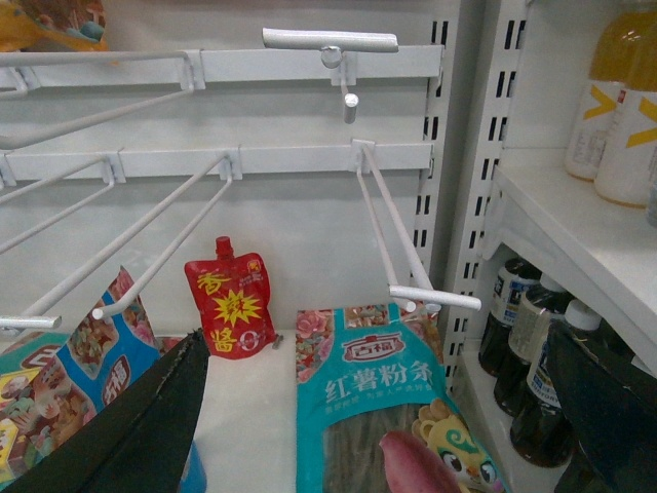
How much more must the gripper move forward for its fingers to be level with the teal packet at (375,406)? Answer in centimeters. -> 21.8 cm
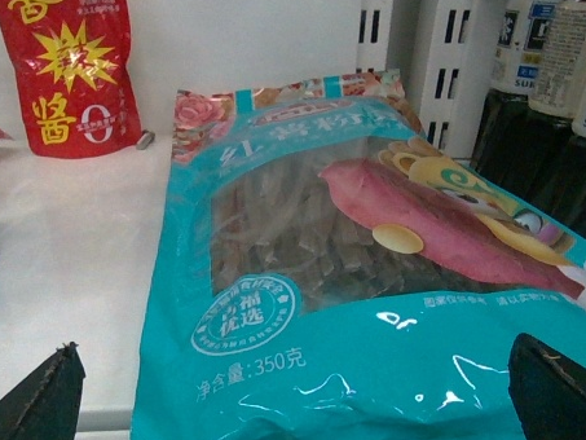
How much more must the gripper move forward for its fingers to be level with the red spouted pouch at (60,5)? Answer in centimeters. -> 35.6 cm
